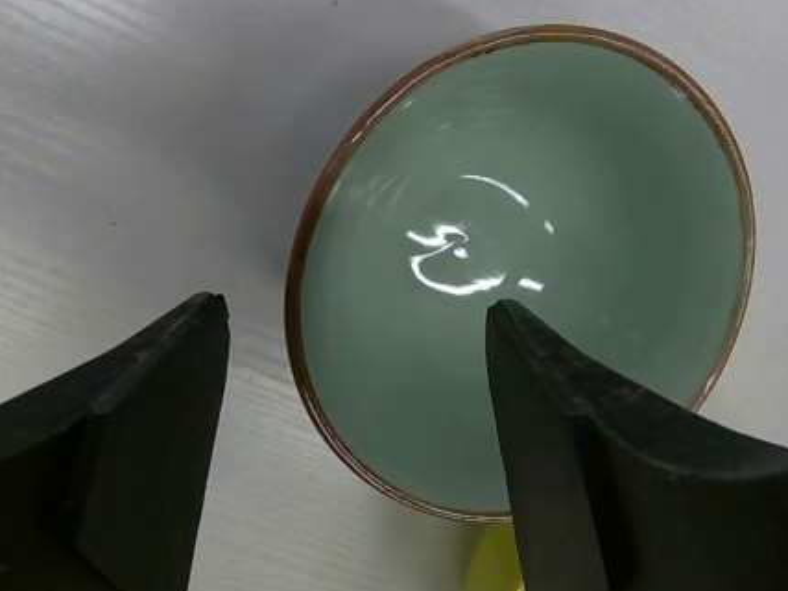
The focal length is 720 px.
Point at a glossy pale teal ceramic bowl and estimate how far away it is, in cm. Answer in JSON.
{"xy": [530, 257], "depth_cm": 20.6}
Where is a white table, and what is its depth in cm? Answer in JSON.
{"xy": [15, 54], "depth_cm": 18.0}
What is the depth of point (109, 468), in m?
0.084
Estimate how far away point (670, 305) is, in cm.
19.2
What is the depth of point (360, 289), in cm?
18.7
